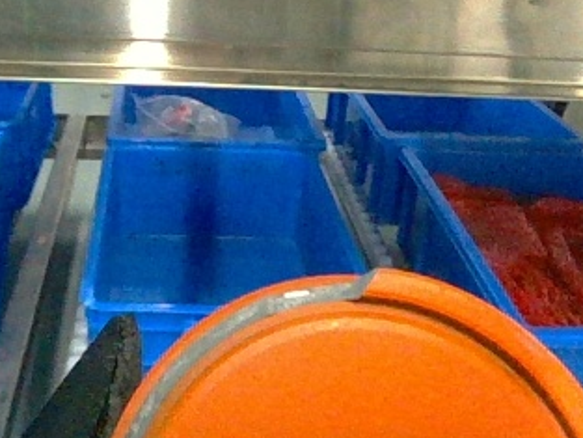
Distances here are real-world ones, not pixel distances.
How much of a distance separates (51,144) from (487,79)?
1.11 meters

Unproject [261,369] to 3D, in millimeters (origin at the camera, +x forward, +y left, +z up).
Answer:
(64, 3, -13)

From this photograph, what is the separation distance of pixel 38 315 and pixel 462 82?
0.71m

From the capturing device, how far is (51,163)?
1459 millimetres

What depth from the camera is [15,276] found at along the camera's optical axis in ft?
3.60

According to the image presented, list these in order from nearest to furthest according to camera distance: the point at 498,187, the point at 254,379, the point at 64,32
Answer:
the point at 254,379 → the point at 64,32 → the point at 498,187

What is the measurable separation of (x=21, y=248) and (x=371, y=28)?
82.4cm

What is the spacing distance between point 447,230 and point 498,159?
0.28 metres

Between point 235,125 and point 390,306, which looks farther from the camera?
point 235,125

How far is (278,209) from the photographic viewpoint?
121.7 cm

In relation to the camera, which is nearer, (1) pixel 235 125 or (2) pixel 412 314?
(2) pixel 412 314

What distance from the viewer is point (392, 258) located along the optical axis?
1251 mm

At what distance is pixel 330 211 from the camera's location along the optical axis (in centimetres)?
102.3

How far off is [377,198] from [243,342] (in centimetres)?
126.4

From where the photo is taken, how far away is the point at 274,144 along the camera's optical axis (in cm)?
116.8

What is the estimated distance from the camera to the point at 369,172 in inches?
52.92

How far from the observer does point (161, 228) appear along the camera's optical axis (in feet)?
3.93

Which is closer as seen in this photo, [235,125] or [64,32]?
[64,32]

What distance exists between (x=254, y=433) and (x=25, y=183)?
1.25 m

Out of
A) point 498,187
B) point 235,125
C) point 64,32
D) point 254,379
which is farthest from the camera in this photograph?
point 235,125

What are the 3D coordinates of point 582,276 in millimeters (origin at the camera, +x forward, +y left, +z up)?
(1090, -399, -80)

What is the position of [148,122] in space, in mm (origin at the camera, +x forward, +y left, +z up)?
(1368, 268, 180)

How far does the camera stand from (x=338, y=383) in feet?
0.21
